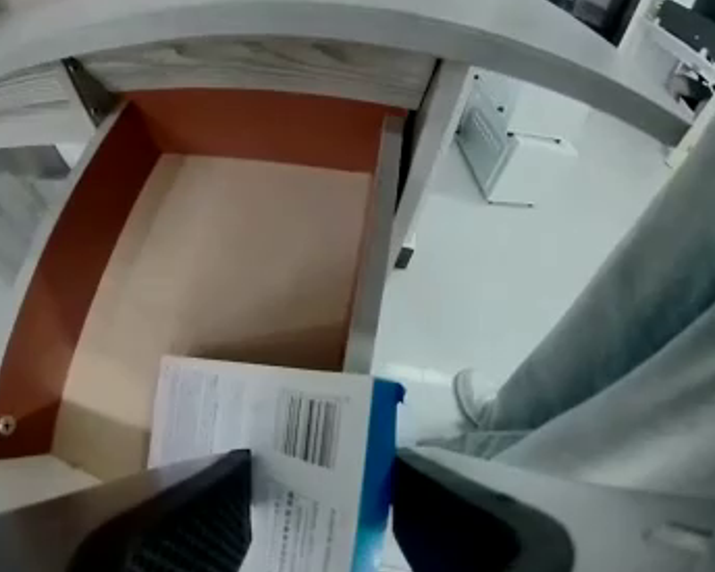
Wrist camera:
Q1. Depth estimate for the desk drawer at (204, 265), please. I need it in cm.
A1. The camera is 15.5 centimeters from the desk drawer at (204, 265).

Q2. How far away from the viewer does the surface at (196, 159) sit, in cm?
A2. 17.3 centimeters or so.

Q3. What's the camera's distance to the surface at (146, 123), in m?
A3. That's 0.149 meters.

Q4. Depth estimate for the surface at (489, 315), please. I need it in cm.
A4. I'd say 84.1 centimeters.

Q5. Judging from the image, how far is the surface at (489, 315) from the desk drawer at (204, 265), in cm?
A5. Somewhere around 82.2 centimeters.

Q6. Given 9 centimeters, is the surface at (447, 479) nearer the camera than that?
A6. yes

